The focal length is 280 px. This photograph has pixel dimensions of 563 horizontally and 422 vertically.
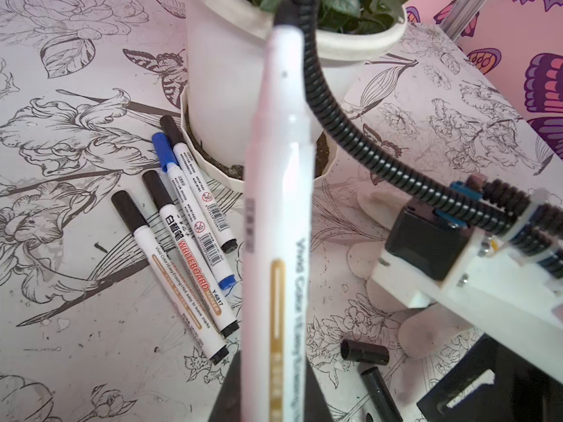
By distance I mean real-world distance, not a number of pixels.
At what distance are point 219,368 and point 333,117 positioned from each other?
165mm

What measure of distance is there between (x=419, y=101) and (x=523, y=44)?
11.55 inches

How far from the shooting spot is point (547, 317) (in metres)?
0.127

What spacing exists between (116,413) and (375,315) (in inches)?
7.66

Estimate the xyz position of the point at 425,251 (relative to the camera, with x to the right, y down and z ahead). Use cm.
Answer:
(6.8, 1.8, 13.9)

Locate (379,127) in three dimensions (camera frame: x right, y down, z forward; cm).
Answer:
(12.7, -10.2, 37.6)

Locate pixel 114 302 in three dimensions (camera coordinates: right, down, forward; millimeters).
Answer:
(-113, 58, 188)

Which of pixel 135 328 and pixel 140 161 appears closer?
pixel 135 328

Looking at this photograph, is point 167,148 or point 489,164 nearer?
point 167,148

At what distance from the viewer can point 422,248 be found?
0.139 metres

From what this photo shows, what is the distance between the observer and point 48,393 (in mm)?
157

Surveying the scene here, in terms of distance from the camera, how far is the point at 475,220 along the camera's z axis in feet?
0.403

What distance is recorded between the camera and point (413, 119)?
0.412m

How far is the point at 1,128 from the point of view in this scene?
0.219 m

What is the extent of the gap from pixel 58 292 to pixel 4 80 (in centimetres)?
19.6

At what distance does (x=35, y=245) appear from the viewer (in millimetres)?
189

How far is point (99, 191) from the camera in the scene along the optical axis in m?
0.220

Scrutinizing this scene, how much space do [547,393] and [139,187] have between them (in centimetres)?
26.5

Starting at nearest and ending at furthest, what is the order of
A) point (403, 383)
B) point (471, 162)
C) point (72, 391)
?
point (72, 391), point (403, 383), point (471, 162)

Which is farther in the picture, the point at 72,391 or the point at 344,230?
the point at 344,230

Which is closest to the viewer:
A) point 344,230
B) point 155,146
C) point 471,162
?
point 155,146

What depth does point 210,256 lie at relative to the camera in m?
0.210

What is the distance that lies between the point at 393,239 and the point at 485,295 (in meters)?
0.045
